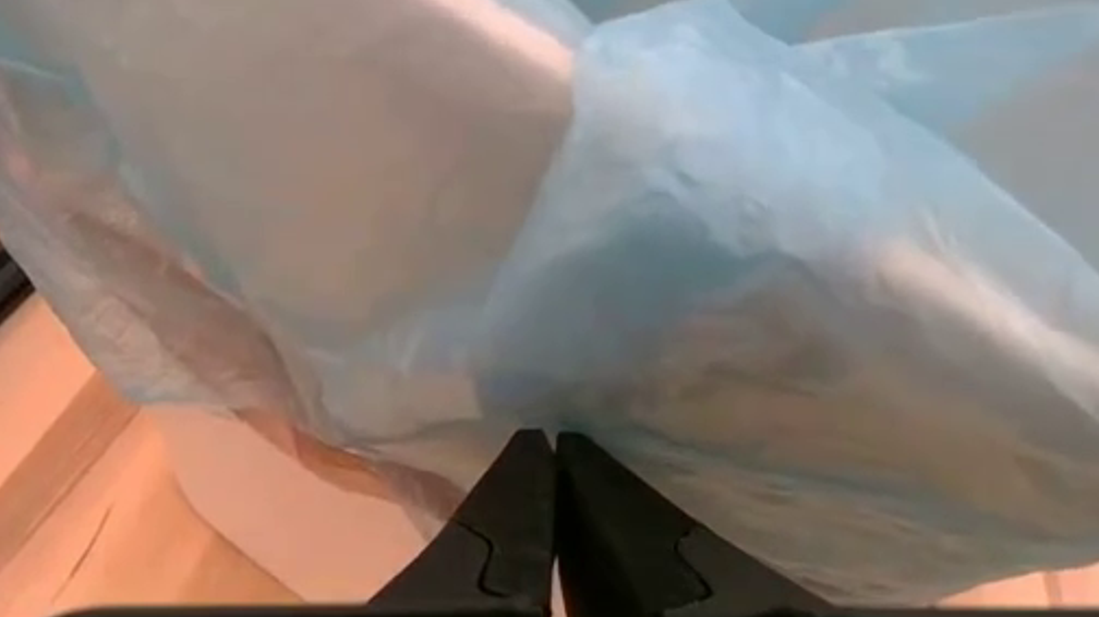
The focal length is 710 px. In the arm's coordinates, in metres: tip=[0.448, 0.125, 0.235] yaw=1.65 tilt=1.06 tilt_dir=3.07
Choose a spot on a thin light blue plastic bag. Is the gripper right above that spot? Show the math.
Thin light blue plastic bag: at (729, 275)
Going straight down, the gripper lands at: (558, 470)
Error right in the image ~ 0.007 m
Error up in the image ~ 0.003 m
Image right, in the arm's axes = (cos(yaw), sin(yaw)) = (cos(1.65), sin(1.65)) = (-0.079, 0.997)
Image up, in the arm's axes = (-sin(yaw), cos(yaw)) = (-0.997, -0.079)
Move = error right * image right + error up * image up = 0.007 * (-0.079, 0.997) + 0.003 * (-0.997, -0.079) = (-0.004, 0.007) m
New position = tip + move = (0.448, 0.125) + (-0.004, 0.007) = (0.444, 0.132) m
Distance to move = sqrt((-0.004)**2 + 0.007**2) = 0.008 m
Lined up (within 0.02 m)? 0.008 < 0.02, so yes
